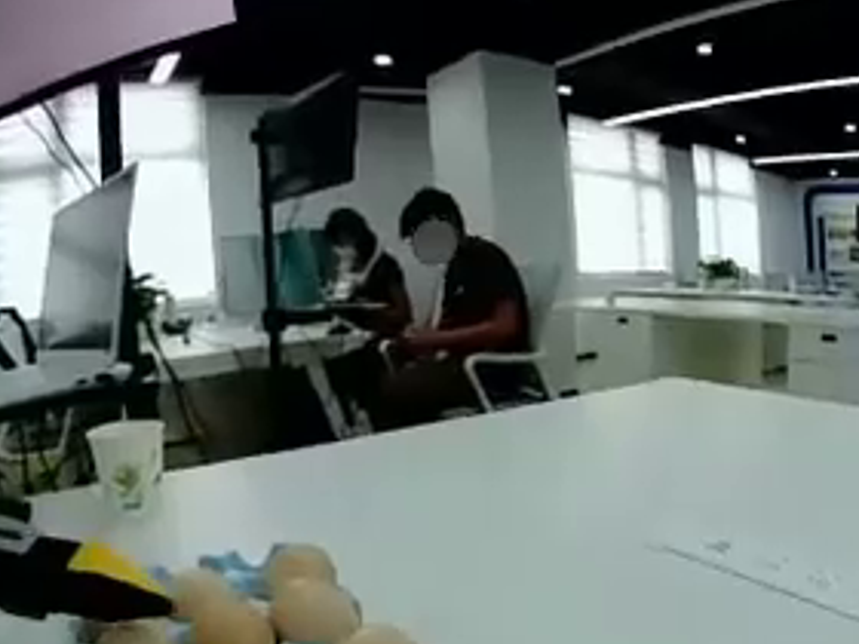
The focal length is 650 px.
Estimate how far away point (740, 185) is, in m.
5.733
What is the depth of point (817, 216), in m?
5.653
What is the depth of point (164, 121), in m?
4.225
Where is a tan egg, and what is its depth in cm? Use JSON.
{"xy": [317, 611], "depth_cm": 28.4}
